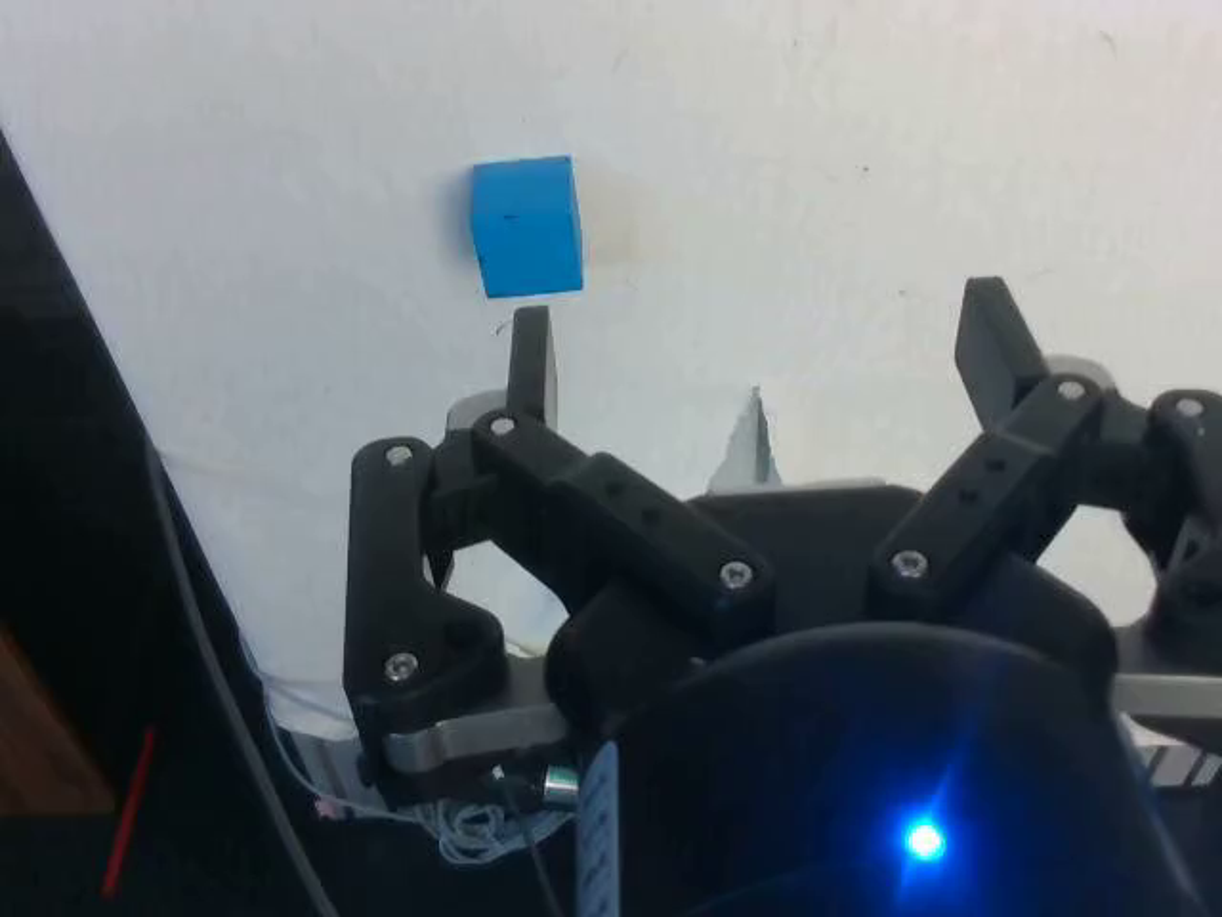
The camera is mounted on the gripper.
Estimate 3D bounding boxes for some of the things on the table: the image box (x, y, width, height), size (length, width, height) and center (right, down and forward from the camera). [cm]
blue cube: [470, 157, 112, 141], [5.2, 4.9, 5.2], [-4.0, -12.0, 59.1] cm

